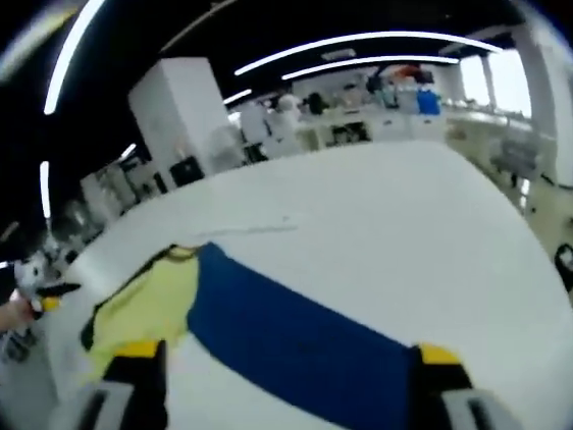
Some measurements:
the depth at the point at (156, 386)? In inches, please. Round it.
Somewhere near 2 inches.
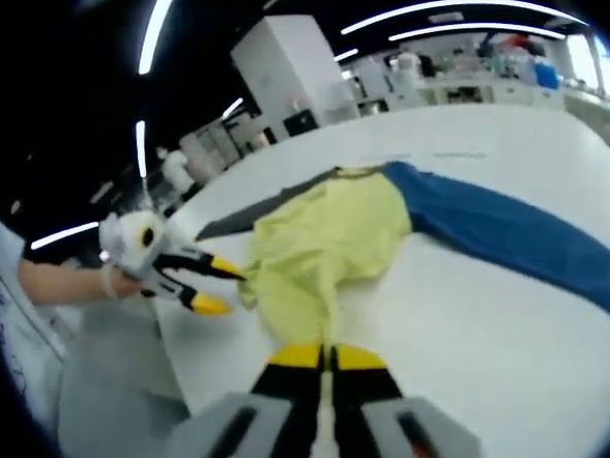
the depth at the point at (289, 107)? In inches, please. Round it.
Somewhere near 106 inches.
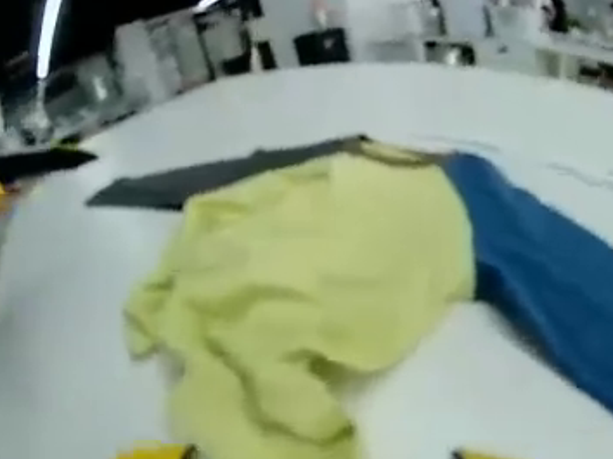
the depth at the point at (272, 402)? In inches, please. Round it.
Somewhere near 6 inches.
